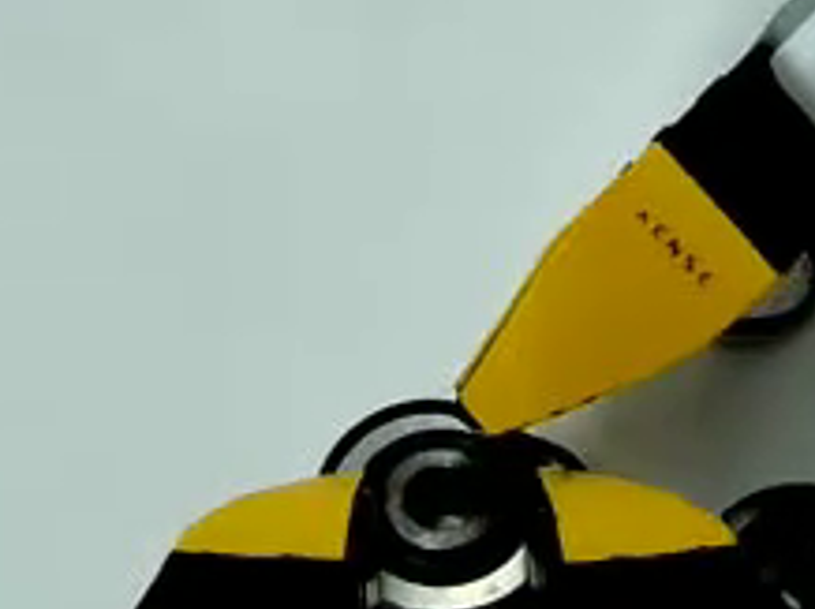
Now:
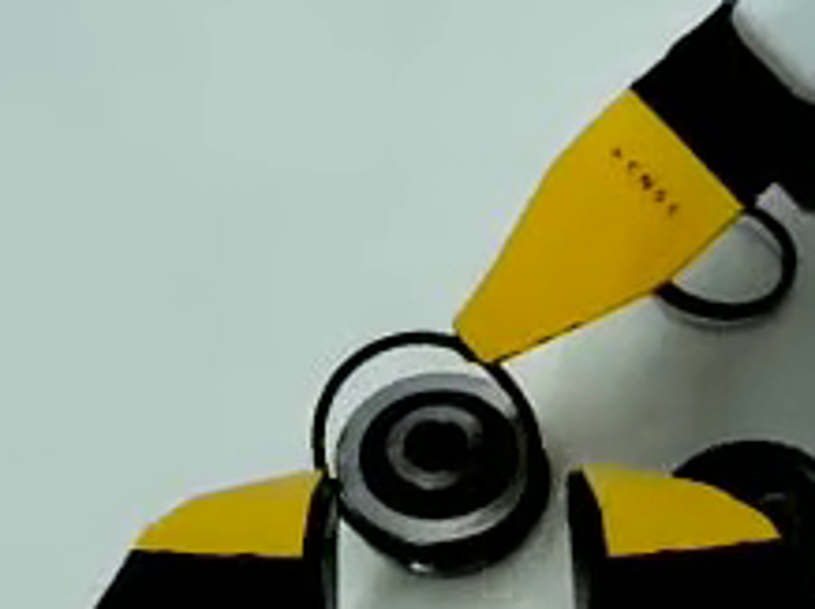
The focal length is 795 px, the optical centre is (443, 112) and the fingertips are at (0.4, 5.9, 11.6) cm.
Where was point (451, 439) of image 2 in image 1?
[455, 493]
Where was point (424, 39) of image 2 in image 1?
[407, 18]
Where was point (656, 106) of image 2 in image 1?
[684, 160]
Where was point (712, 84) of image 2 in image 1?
[745, 133]
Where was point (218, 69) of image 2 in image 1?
[184, 44]
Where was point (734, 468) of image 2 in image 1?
[789, 521]
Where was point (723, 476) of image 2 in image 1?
[757, 528]
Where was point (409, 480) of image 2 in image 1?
[411, 541]
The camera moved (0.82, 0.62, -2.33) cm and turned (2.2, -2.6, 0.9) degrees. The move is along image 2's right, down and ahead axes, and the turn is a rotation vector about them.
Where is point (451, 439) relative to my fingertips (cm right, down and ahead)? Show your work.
Match in image 1: (455, 493)
Lens distortion: too large to triangulate
Depth by eye ≈ 15.0 cm
Right of the camera ≈ 0.2 cm
Down from the camera ≈ 6.6 cm
Offset = (right, down, depth) - fingertips = (0.2, 6.6, 15.0) - (0.4, 5.9, 11.6) = (-0.2, 0.7, 3.4) cm
Between the fingers? no
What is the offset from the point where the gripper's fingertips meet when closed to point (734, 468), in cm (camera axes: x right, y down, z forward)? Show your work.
Match in image 1: (789, 521)
Lens distortion: too large to triangulate
Depth by eye ≈ 13.7 cm
Right of the camera ≈ 5.7 cm
Down from the camera ≈ 7.0 cm
Offset = (right, down, depth) - fingertips = (5.7, 7.0, 13.7) - (0.4, 5.9, 11.6) = (5.3, 1.1, 2.1) cm
Between the fingers? no
